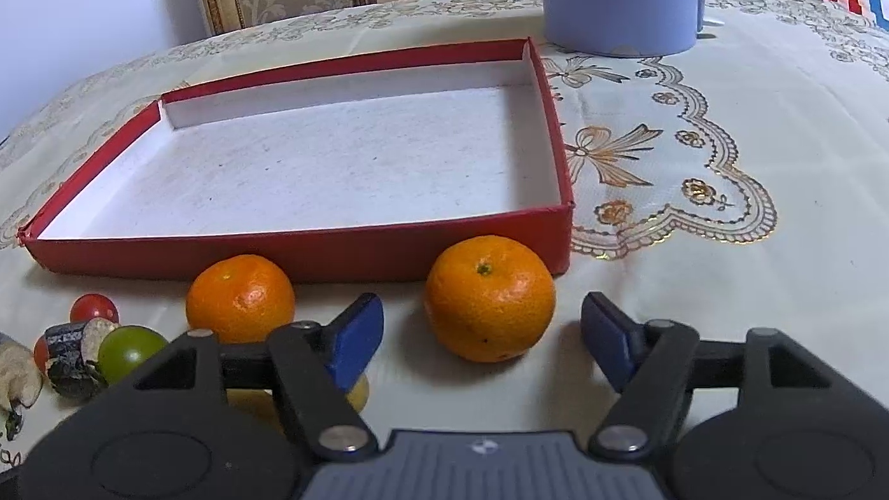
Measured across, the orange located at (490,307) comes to 4.3 centimetres.
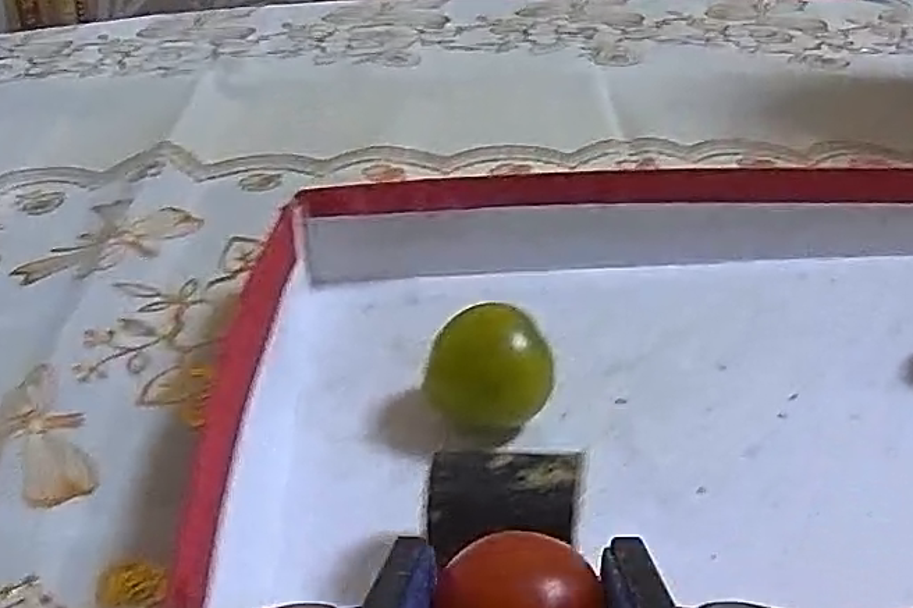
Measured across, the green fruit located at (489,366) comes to 3.6 centimetres.
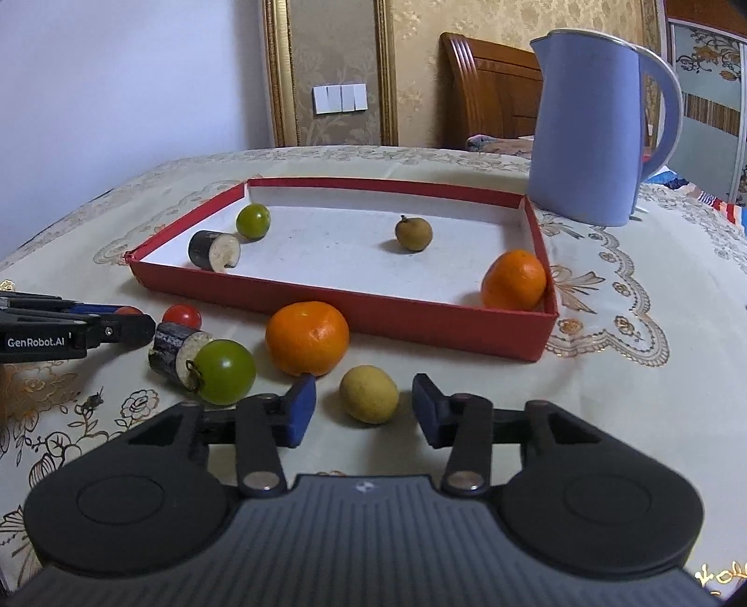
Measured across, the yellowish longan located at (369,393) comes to 2.7 centimetres.
